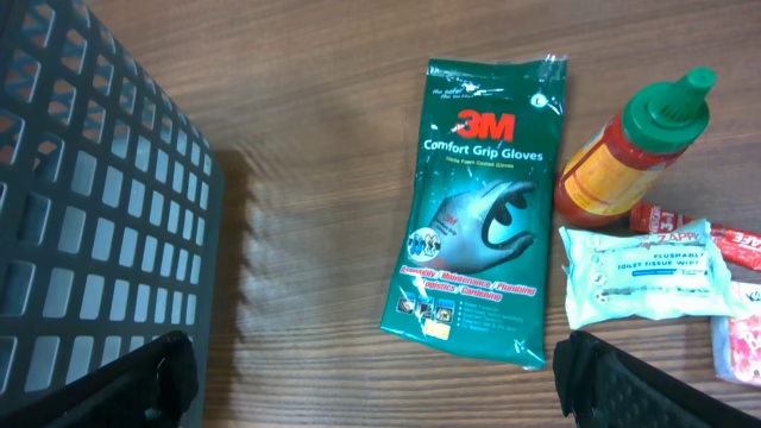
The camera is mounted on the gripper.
Along the image's vertical axis, the bottle is displaced from the white packet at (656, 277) in this direction: up.
Going from the green ribbed lid at (667, 114) to the bottle at (609, 176) in camera left/right, up/down and forward/back terms: 0.2 centimetres left, 2.9 centimetres down and 5.2 centimetres forward.
